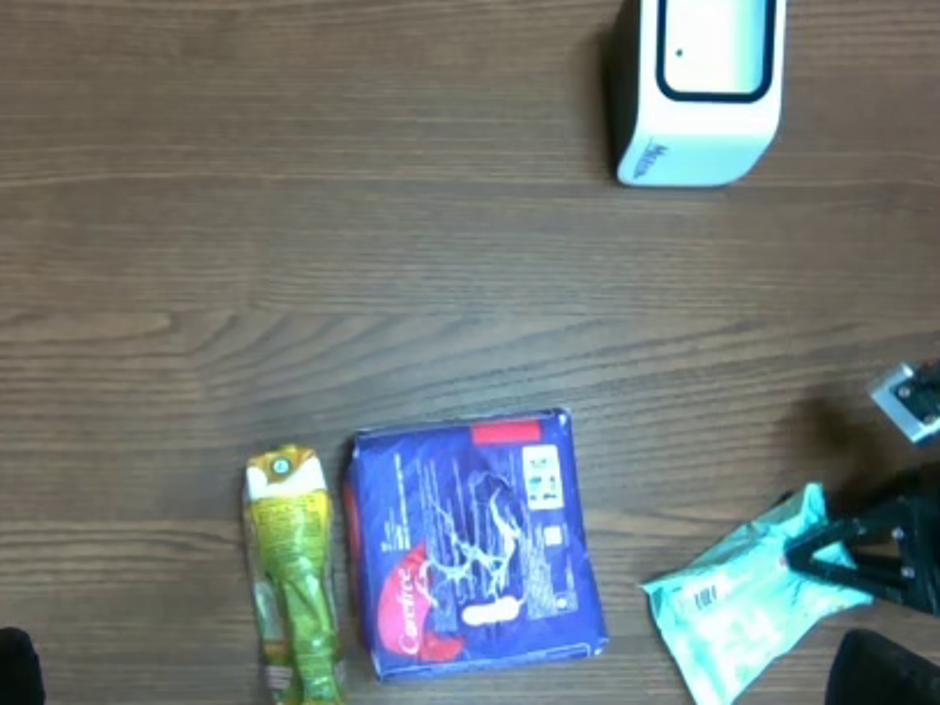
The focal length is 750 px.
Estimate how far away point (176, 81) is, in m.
0.476
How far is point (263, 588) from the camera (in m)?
0.404
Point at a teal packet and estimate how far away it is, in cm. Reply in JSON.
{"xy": [736, 604], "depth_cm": 43.2}
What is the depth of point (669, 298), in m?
0.481
